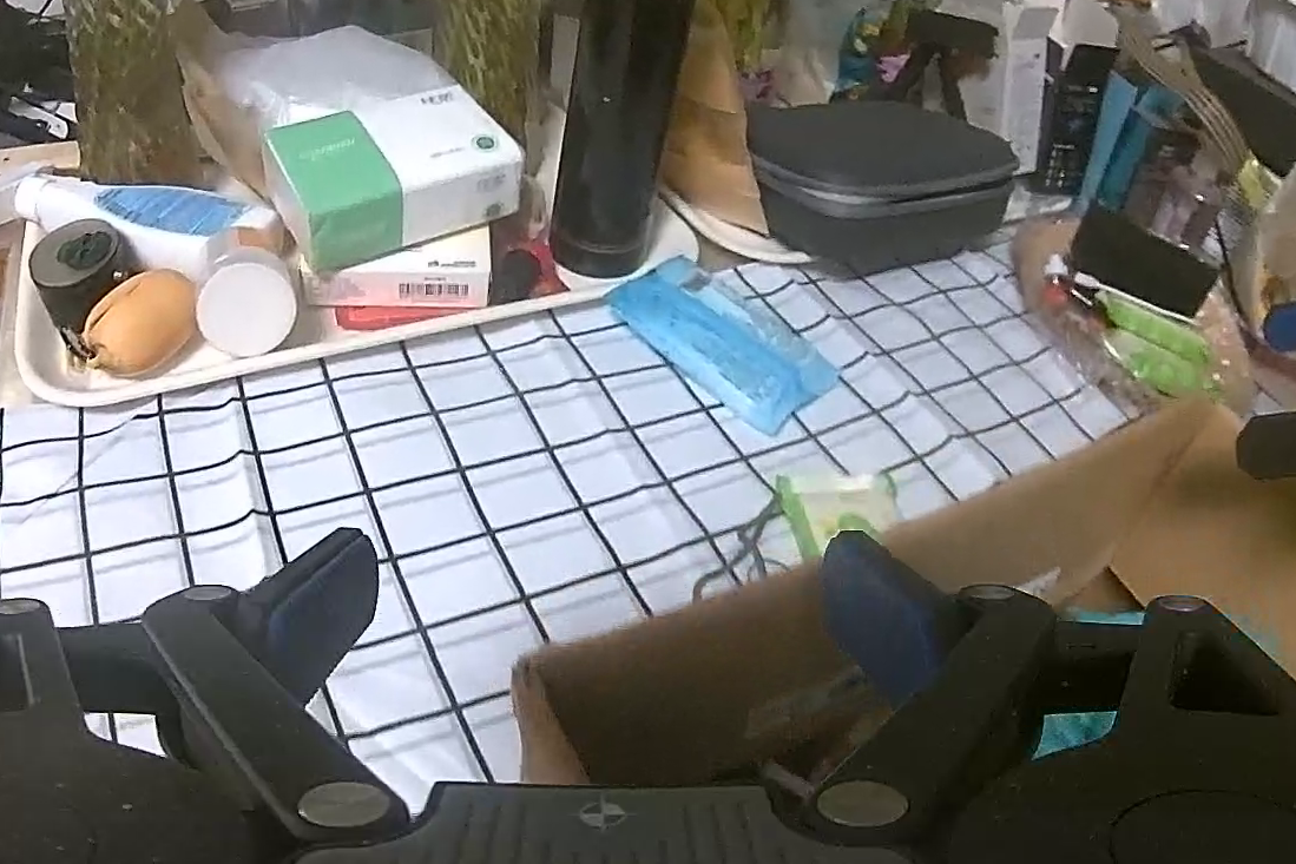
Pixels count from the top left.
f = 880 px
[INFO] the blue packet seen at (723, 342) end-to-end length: 12 centimetres
